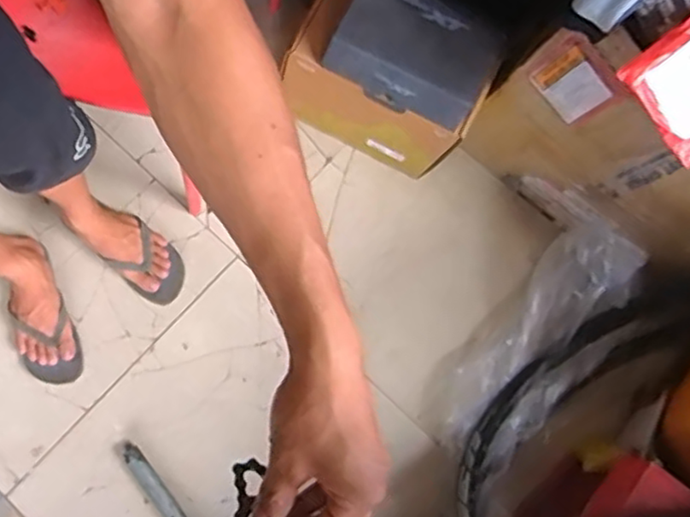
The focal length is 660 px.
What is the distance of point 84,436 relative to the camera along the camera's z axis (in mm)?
1142

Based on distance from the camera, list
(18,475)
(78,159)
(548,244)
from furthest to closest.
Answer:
(548,244) > (18,475) > (78,159)

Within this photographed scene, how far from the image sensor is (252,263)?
402mm

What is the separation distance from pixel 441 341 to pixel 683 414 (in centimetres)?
37.8

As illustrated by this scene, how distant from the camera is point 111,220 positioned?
115.3cm

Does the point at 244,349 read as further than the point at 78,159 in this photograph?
Yes

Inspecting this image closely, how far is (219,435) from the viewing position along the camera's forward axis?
46.40 inches

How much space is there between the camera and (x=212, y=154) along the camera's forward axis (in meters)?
0.376

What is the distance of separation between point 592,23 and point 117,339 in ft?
2.929

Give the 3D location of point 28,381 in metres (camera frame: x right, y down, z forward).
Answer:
(-0.579, 0.228, 1.130)

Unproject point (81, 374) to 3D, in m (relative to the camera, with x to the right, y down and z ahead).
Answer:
(-0.482, 0.215, 1.147)

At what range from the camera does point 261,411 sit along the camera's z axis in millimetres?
1194

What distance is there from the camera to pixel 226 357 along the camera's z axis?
1198mm

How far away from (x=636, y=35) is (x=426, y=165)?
17.82 inches

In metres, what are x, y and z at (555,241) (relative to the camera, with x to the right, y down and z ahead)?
(0.364, -0.032, 1.292)

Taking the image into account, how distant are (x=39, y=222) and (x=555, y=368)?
98.1cm

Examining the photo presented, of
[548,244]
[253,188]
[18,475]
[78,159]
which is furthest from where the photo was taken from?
[548,244]

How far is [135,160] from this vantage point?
1.235m

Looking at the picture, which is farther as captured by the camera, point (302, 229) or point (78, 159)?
point (78, 159)

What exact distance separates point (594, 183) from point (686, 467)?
0.450 m

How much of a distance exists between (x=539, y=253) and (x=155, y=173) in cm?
73.9

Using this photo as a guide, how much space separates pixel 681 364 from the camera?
125.0cm

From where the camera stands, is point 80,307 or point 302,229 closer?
point 302,229
